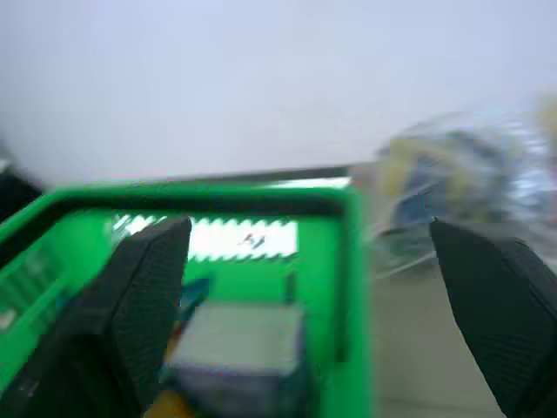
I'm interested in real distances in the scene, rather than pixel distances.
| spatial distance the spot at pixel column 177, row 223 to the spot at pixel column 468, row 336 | 8.1 cm |
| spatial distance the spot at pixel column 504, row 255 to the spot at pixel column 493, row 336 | 1.7 cm |
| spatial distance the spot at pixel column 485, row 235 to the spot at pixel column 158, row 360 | 8.0 cm |
